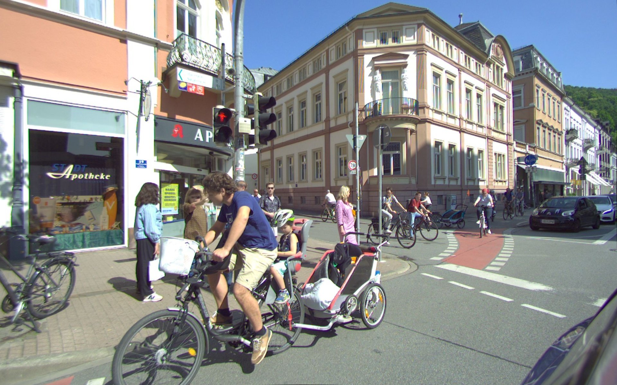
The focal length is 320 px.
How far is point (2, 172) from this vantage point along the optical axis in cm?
730

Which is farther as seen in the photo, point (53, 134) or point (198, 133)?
point (198, 133)

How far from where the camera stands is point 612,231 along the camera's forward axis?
480 inches

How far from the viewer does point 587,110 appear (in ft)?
174

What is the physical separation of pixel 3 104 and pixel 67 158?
5.63 ft

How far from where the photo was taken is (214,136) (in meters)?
5.02

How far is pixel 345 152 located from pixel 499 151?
14133 millimetres

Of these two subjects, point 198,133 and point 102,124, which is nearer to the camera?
point 102,124

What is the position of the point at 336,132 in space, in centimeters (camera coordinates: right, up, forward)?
(223, 373, 2196)

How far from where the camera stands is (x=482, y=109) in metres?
25.5

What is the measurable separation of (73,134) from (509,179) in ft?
104

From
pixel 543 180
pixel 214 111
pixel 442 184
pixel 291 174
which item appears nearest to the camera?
pixel 214 111

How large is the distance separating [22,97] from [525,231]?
55.8 ft

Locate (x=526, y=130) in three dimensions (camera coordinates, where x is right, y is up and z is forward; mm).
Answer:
(24819, 6342, 35666)

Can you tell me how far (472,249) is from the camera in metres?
8.79

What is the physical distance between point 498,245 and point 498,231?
4416 mm

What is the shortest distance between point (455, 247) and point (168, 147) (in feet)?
31.4

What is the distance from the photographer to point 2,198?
287 inches

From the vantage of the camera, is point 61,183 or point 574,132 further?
point 574,132

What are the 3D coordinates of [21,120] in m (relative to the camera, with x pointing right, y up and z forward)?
(-6.60, 1.54, 7.45)

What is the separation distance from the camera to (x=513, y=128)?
30025mm

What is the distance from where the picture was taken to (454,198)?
20.7 m

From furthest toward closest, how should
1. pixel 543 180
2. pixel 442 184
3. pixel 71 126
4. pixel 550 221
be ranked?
pixel 543 180 → pixel 442 184 → pixel 550 221 → pixel 71 126
